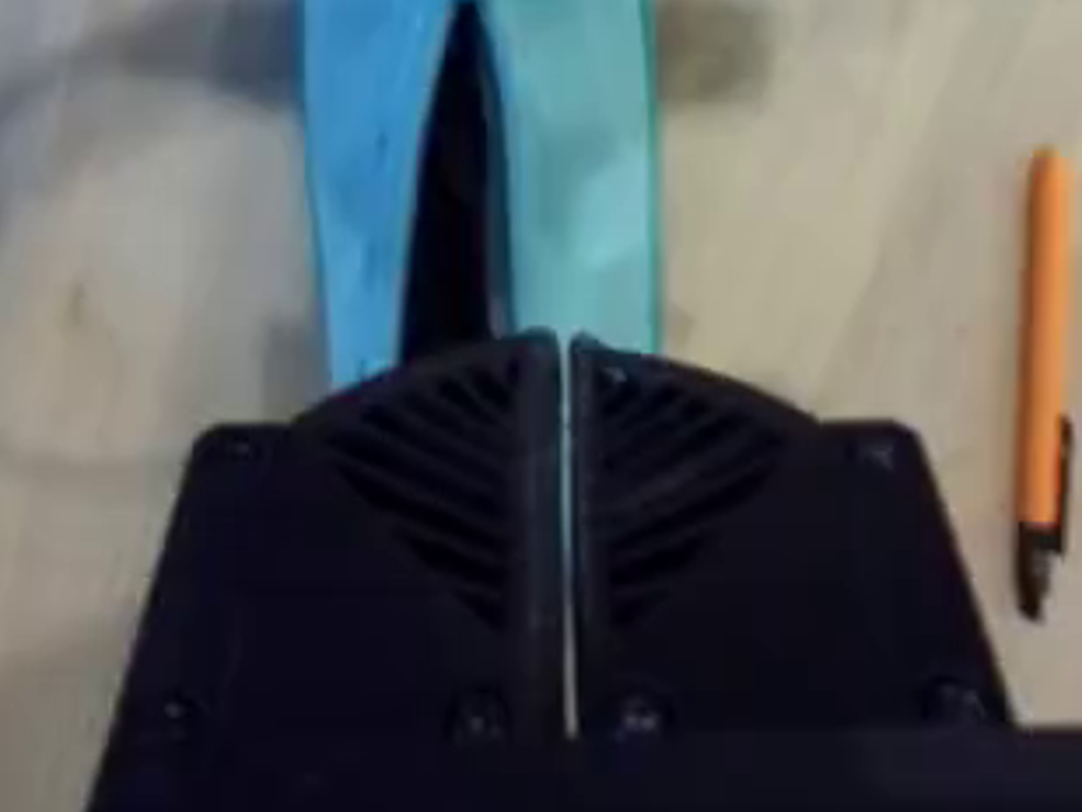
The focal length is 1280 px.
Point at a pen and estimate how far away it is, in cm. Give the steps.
Location: (1045, 428)
Endpoints: (1045, 148), (1045, 600)
Size in pixels = 600 - 148 = 452 px
True size ≈ 14.0 cm
Distance = focal length × true size / size in pixels = 1280 × 14.0 / 452 = 39.6 cm
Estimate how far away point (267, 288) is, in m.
0.35
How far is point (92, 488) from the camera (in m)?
0.36
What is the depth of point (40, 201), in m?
0.34
